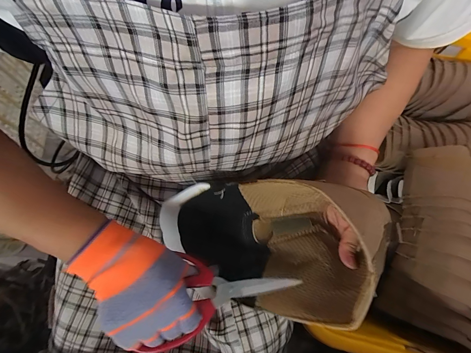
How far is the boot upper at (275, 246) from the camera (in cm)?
27.4
